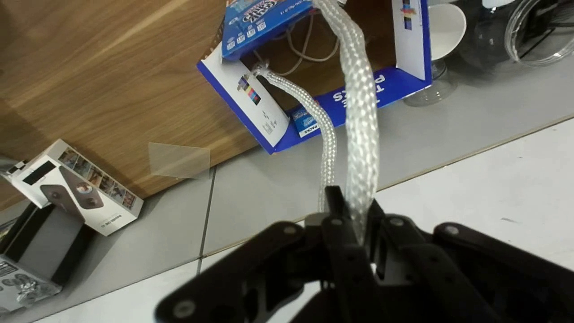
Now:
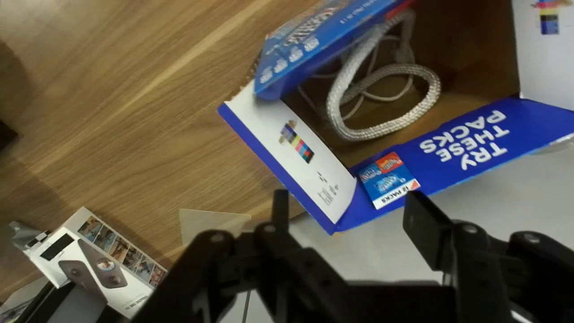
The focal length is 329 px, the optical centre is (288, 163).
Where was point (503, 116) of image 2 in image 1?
[383, 79]
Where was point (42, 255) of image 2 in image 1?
[24, 180]
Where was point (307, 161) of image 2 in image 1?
[256, 104]
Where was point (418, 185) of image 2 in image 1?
[328, 122]
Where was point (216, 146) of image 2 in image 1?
[182, 90]
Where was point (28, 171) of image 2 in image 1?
[7, 105]
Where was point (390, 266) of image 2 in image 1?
[314, 183]
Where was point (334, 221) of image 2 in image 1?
[273, 145]
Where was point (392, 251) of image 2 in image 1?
[316, 174]
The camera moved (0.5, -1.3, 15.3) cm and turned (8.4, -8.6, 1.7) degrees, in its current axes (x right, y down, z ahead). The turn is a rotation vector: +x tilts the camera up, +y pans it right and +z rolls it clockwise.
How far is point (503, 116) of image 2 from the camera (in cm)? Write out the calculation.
Same point in image 1: (383, 79)
Lens distortion: small
Without the rotation = (383, 79) rotated by (-8.4, 8.6, -1.7) degrees = (434, 122)
Disparity in x = 434 - 503 = -69 px
Pixels from centre = 434 - 288 = 146 px
Depth = (focal length × move right - pixels from centre × move ahead) / disparity = (329 × 0.5 - 146 × 15.3) / (-69) = (164.5 - 2233.8) / (-69) = -2069.3 / (-69) = 30.0 cm
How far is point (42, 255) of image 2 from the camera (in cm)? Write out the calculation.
Same point in image 1: (24, 180)
Lens distortion: small
Without the rotation = (24, 180) rotated by (-8.4, 8.6, -1.7) degrees = (94, 232)
Disparity in x = 94 - 42 = 52 px
Pixels from centre = 94 - 288 = -194 px
Depth = (focal length × move right - pixels from centre × move ahead) / disparity = (329 × 0.5 - (-194) × 15.3) / 52 = (164.5 - (-2968.2)) / 52 = 3132.7 / 52 = 60.2 cm
